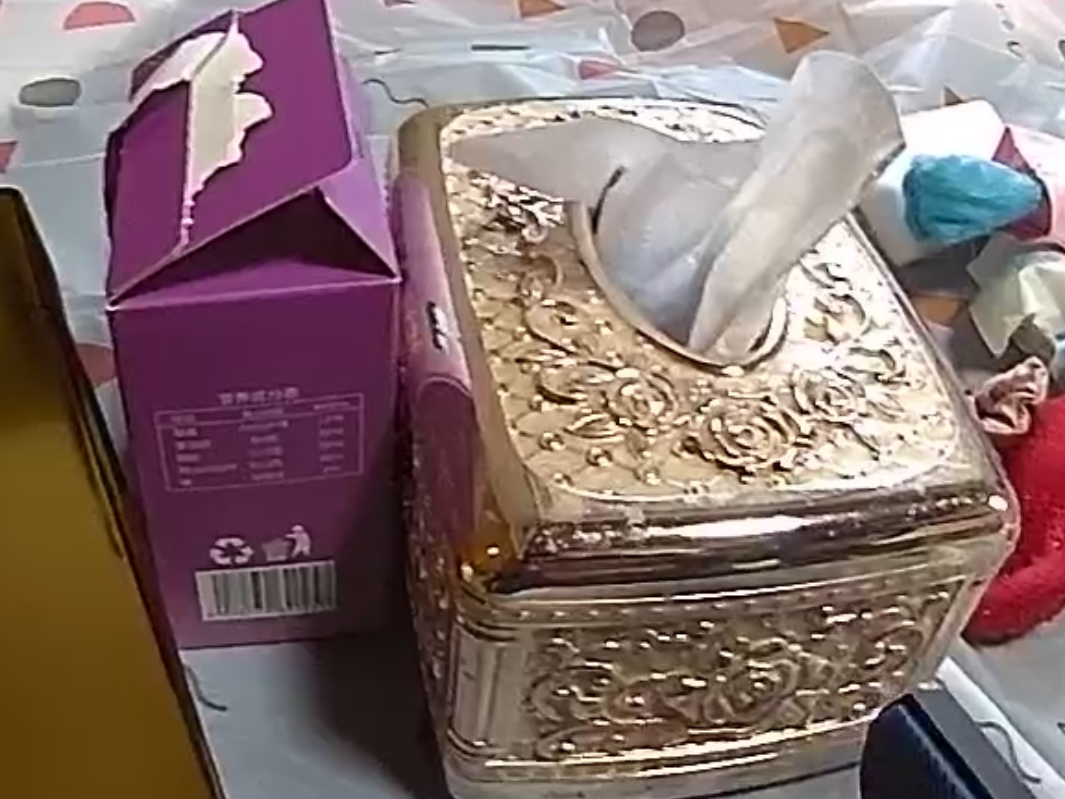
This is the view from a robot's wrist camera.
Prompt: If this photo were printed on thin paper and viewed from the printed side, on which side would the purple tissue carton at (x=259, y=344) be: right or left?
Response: Left.

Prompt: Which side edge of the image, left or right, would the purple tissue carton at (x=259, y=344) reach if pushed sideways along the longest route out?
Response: Right.

